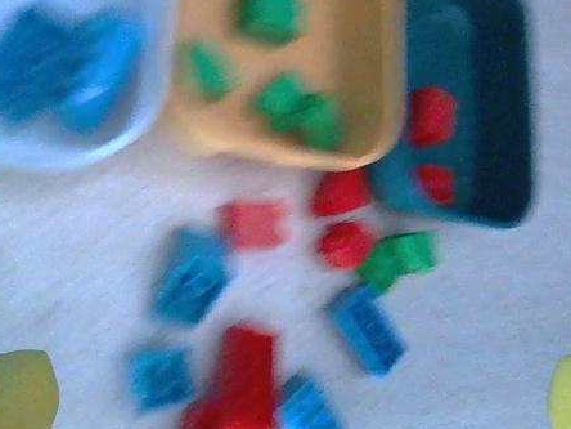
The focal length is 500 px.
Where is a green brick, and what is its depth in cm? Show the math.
Position in the image: (271, 16)
Opposite edges: (238, 14), (305, 14)
Apparent size = 305 - 238 = 67 px
Physical size: about 4.7 cm
Depth = focal length * physical size / apparent size = 500 * 4.7 / 67 = 35.1 cm
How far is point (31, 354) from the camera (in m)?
0.088
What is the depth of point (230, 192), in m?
0.342
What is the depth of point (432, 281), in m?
0.435
